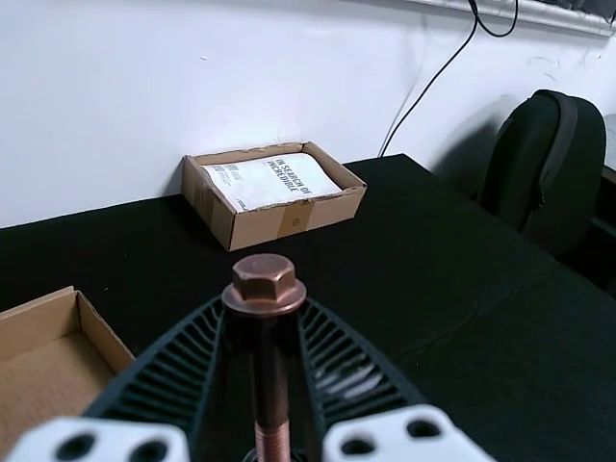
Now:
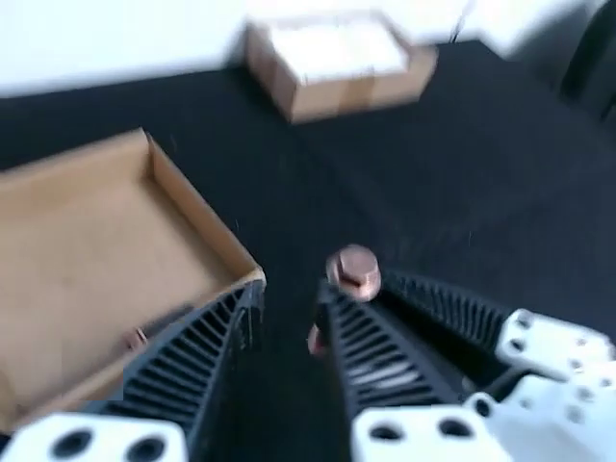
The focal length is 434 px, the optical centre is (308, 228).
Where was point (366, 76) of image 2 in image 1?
[301, 202]
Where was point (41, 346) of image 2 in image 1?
out of view
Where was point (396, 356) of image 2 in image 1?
on the gripper
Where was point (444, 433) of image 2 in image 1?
on the gripper
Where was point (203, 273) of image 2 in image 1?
hidden
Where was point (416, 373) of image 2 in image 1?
on the gripper
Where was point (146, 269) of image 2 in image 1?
hidden
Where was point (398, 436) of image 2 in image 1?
on the gripper
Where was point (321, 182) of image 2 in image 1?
hidden
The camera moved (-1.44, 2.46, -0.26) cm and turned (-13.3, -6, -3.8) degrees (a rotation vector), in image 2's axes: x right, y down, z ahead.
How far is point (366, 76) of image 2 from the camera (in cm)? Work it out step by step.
In image 1: (301, 202)
Lens distortion: small
Corrected for the turn = (301, 202) rotated by (13.3, 6, 3.8) degrees = (353, 98)
Disparity in y = 98 - 76 = 22 px
Pixels from centre = 98 - 228 = -130 px
Depth = (focal length · move down - pixels from centre · move ahead) / disparity = (434 · 2.46 - (-130) · (-0.26)) / 22 = (1067.64 - 33.8) / 22 = 1033.84 / 22 = 47.0 cm
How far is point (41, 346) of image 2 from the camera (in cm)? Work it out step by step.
In image 1: out of view, so can't triangulate
Depth ≈ 27.4 cm
